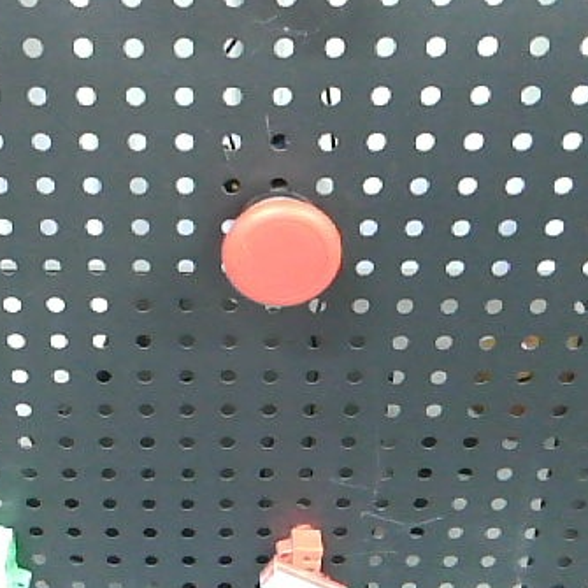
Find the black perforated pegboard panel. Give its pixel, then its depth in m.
(516, 411), 0.334 m
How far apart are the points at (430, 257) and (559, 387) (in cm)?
8.0
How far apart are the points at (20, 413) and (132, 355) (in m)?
0.052
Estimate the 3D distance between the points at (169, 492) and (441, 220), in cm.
15.5
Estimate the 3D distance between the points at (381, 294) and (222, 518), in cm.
12.2
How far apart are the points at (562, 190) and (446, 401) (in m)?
0.092
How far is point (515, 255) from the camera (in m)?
0.304
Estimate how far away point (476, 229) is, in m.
0.298
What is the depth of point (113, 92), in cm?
27.8
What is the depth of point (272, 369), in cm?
32.3
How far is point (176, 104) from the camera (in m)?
0.280
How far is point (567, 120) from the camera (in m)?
0.281
